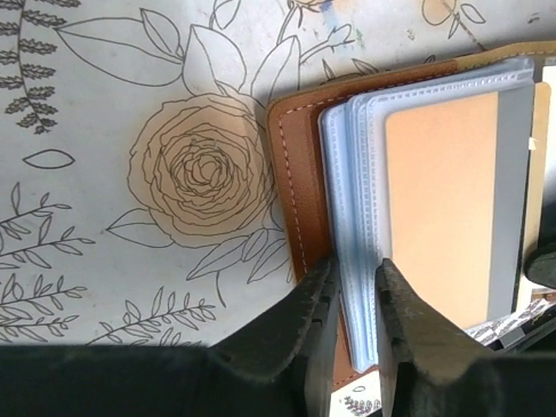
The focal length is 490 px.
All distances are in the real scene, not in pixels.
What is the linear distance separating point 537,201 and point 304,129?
84 millimetres

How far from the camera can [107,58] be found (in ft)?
0.38

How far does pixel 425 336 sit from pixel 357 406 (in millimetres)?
111

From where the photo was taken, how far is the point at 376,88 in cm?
13.2

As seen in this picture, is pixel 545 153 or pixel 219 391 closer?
pixel 219 391

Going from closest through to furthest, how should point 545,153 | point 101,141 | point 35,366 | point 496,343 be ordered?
point 35,366, point 101,141, point 545,153, point 496,343

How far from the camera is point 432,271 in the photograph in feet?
0.50

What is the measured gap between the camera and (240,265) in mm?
144

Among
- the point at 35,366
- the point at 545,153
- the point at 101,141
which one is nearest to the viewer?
the point at 35,366

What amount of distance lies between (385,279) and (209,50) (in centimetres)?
7.0

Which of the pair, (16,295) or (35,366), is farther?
(16,295)

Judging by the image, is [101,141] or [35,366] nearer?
[35,366]

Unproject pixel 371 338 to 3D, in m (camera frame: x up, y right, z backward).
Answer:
(-0.043, 0.031, -0.160)

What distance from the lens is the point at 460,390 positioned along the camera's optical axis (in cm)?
4.0

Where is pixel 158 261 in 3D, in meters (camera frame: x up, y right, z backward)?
(-0.014, -0.030, -0.135)

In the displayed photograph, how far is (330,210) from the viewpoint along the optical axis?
0.452 feet

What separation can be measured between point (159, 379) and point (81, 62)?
96 mm

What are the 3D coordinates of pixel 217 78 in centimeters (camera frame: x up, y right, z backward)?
(3.2, -1.4, -12.3)

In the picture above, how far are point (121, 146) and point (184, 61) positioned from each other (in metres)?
0.03

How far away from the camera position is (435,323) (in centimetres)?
8.9

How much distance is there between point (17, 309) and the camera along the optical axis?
0.13m

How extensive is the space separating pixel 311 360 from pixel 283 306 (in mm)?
18

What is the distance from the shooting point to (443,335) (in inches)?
3.27
